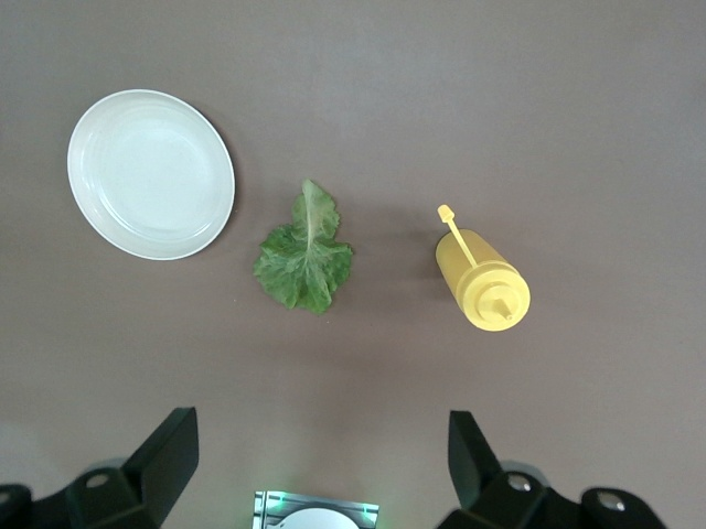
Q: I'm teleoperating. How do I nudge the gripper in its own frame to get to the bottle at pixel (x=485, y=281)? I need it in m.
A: right by 0.13m, up by 0.02m, forward by 0.22m
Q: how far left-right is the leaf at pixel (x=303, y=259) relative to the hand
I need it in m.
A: left by 0.05m
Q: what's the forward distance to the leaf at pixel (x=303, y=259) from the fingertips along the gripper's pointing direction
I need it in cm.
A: 37cm
